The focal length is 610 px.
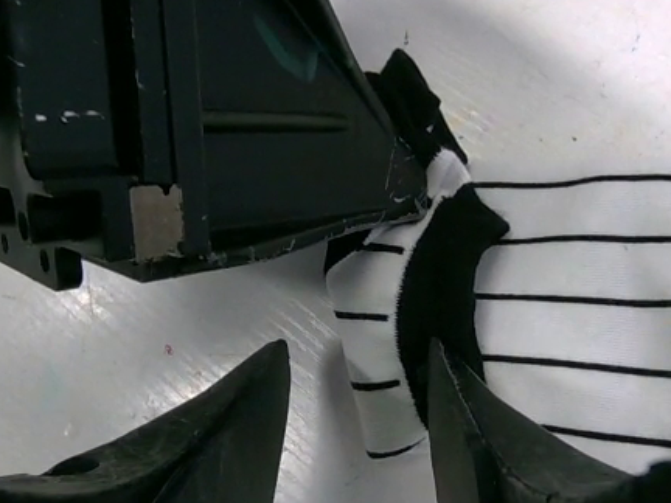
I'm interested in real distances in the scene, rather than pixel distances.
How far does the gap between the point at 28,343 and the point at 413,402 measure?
118 millimetres

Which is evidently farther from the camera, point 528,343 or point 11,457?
point 11,457

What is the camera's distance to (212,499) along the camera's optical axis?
0.278 ft

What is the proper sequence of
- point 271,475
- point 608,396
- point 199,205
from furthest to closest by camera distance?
point 608,396
point 271,475
point 199,205

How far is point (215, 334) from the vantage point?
0.178 metres

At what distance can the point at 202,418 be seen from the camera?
96 mm

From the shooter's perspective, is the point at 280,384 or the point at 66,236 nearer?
the point at 66,236

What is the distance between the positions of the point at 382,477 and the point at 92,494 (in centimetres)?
11.6

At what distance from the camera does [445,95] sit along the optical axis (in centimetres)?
18.1

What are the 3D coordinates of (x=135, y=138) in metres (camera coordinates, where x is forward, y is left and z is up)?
(0.086, 0.027, 0.015)

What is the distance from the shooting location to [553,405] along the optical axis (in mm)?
156

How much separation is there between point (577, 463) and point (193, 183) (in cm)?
6.6

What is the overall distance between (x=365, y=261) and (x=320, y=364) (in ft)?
0.106

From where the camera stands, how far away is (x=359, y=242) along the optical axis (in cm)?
16.4

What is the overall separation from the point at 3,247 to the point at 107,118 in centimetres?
4.2

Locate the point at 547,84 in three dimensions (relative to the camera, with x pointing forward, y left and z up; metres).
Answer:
(0.175, -0.062, 0.048)

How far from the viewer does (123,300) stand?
0.610ft

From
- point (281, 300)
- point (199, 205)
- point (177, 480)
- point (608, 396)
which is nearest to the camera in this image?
point (177, 480)

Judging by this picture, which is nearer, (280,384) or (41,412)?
(280,384)

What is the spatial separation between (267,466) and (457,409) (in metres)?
0.046

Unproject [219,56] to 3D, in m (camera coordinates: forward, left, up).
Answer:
(0.109, 0.020, 0.034)

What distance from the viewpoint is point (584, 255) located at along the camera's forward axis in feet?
0.535

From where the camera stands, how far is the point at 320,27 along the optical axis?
0.122m
